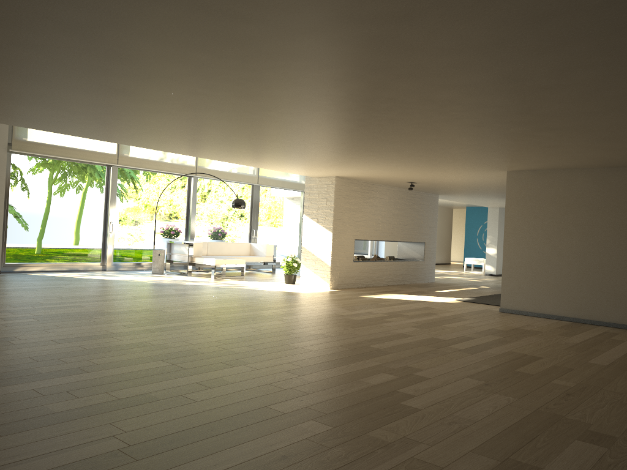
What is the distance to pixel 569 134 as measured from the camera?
16.0 feet

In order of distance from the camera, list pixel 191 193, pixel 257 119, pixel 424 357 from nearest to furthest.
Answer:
pixel 424 357
pixel 257 119
pixel 191 193

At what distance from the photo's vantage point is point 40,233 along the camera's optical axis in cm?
978

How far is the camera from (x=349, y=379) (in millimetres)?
3599

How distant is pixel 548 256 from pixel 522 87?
4217 millimetres

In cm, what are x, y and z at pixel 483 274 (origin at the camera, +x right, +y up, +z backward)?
(500, -137, -1598)

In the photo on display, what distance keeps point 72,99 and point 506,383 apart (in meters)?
3.99

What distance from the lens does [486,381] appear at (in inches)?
146

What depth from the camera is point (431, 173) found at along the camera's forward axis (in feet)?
27.0

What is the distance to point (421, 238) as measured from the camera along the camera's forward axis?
11.6 metres

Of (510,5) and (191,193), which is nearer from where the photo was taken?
(510,5)

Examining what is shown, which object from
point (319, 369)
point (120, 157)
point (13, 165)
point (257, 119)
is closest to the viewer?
point (319, 369)

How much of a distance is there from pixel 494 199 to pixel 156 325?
9403 millimetres

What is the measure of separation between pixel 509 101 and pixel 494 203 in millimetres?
10580

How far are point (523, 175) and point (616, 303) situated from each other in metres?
1.99

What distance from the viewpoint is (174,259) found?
11.0 meters

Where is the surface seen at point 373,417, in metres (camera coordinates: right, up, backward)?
(0.32, -1.00, -2.86)

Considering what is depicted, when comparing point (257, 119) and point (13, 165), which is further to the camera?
point (13, 165)

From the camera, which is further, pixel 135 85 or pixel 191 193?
pixel 191 193

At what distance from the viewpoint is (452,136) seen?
17.1 ft

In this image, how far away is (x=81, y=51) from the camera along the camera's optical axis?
3.19m

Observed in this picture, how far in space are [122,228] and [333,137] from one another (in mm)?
6720

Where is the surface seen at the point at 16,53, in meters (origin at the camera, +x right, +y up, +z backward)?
(-1.81, 1.06, -3.30)
